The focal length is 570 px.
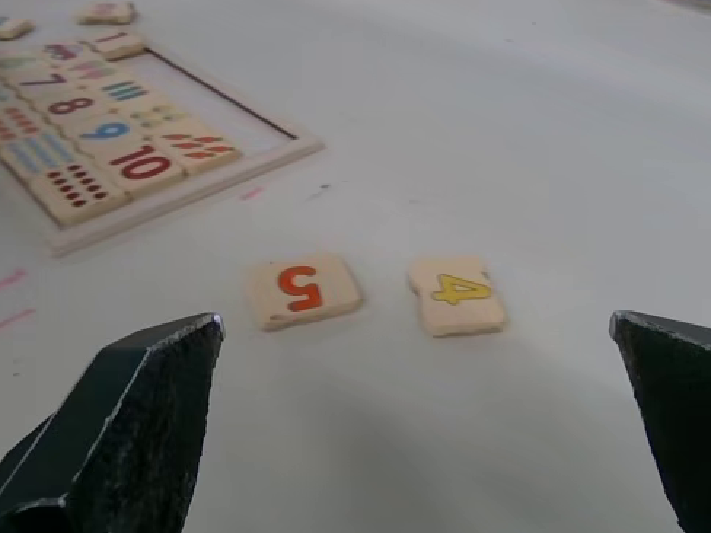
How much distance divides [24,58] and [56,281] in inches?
8.02

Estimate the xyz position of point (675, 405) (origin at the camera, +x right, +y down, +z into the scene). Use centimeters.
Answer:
(4.7, 2.0, 8.1)

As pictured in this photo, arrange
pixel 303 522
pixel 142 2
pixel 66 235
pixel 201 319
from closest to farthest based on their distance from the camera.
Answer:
pixel 201 319 < pixel 303 522 < pixel 66 235 < pixel 142 2

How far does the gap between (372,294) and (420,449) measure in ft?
0.202

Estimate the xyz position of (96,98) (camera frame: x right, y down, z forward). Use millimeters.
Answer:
(-133, -86, 296)

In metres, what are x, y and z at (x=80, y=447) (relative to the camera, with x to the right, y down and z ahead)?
(-0.029, 0.019, 0.059)

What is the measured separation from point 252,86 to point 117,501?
11.27 inches

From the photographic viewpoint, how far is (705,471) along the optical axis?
0.073 meters

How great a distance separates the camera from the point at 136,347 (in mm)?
75

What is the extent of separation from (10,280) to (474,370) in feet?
0.523

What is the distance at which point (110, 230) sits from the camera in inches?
8.59

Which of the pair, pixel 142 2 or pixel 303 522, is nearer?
pixel 303 522

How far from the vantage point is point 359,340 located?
0.180m

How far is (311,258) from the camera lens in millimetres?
205

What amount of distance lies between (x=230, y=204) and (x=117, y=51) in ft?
0.575

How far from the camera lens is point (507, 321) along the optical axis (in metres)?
0.188

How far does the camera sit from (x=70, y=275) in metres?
0.199

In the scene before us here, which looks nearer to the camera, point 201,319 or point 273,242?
point 201,319

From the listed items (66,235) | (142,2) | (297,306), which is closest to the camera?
(297,306)

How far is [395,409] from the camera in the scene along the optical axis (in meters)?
0.160

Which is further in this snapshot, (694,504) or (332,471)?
(332,471)

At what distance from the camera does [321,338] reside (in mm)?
180
